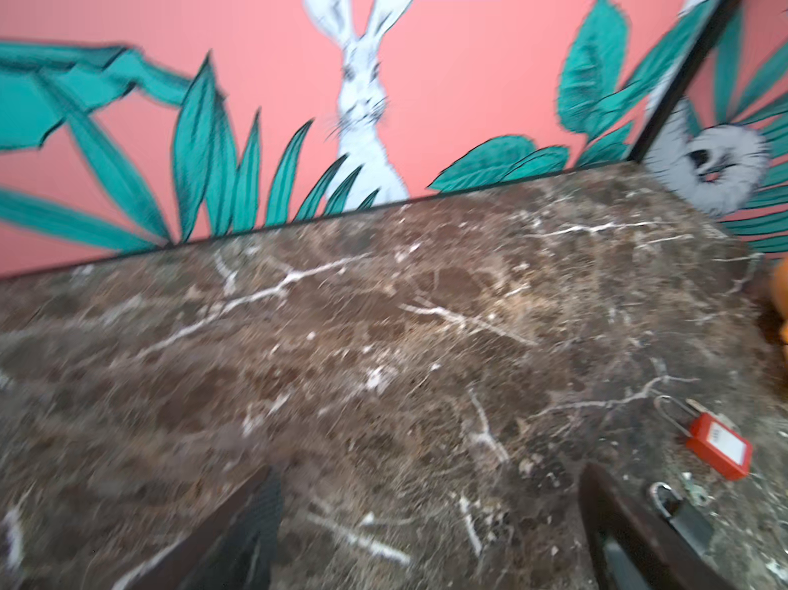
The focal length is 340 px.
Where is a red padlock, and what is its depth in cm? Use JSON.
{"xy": [723, 449], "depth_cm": 32.6}
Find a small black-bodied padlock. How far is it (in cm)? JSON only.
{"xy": [676, 509], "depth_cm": 29.5}
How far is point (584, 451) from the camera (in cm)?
32.6
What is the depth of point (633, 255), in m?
0.536
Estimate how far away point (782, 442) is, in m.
0.364
